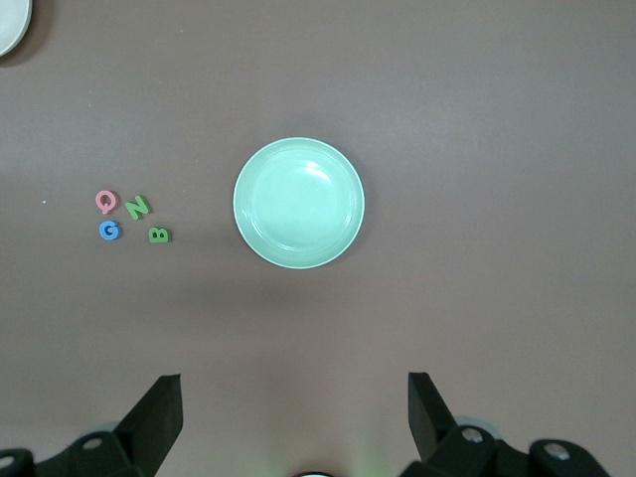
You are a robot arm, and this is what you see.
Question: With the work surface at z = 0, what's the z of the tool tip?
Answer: approx. 45.4 centimetres

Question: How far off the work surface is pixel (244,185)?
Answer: approx. 1.9 centimetres

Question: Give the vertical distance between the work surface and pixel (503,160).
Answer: approx. 0.0 centimetres

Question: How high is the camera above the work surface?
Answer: approx. 60.5 centimetres

